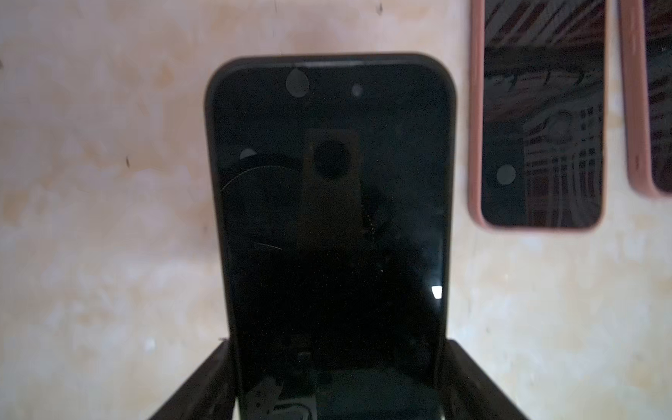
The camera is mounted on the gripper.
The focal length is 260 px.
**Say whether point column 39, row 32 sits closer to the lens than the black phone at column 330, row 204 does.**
nope

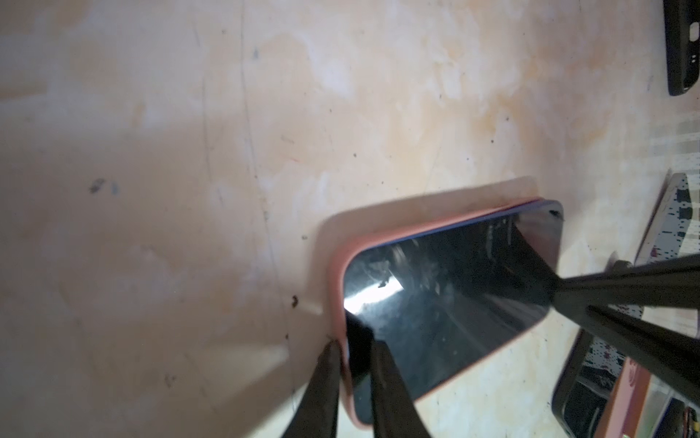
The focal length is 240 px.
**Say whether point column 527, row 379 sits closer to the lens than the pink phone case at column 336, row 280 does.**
nope

